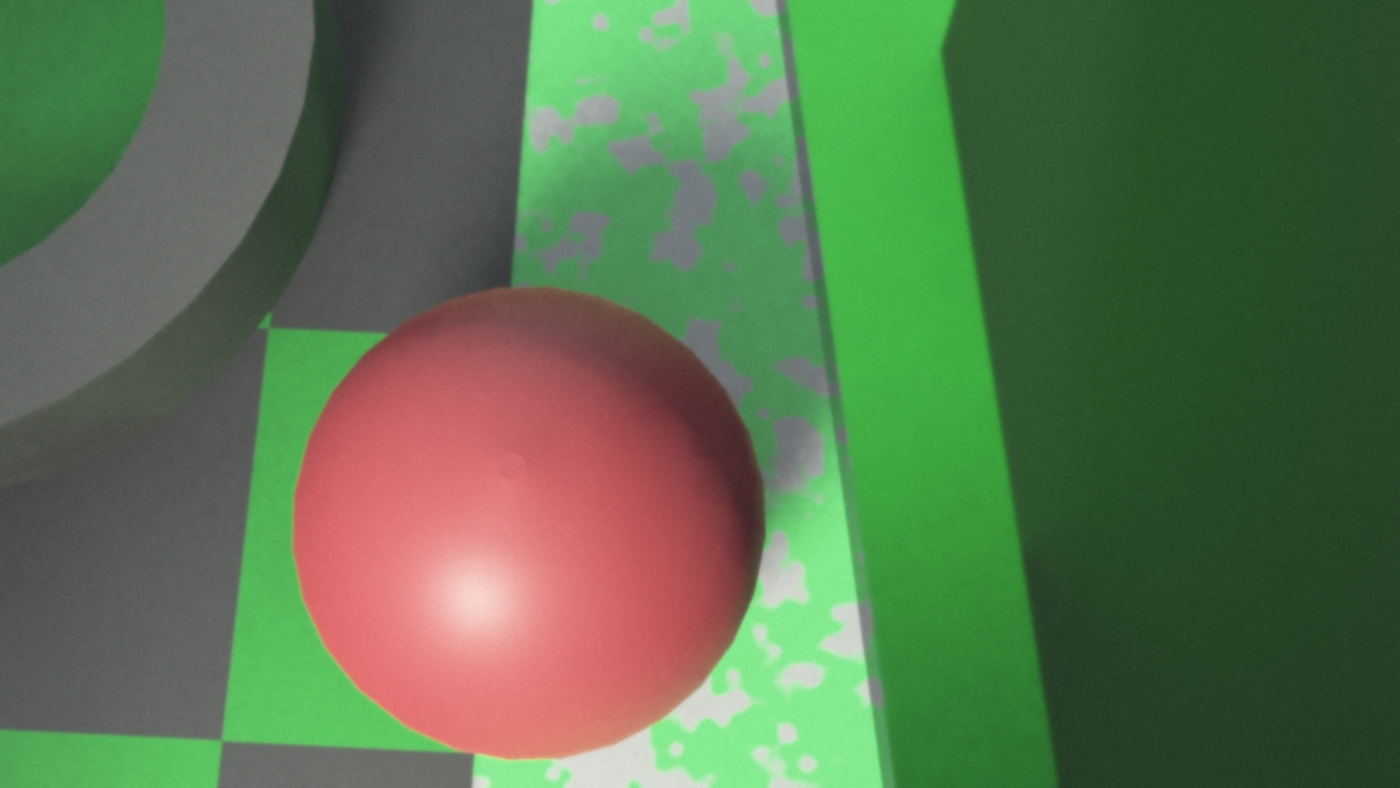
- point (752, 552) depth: 221mm
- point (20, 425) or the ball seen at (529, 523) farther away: Point (20, 425)
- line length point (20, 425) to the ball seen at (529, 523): 78mm
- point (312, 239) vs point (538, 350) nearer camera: Point (538, 350)
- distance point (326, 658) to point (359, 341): 44mm
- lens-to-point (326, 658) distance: 254mm
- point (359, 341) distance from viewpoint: 266mm
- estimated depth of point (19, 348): 240mm
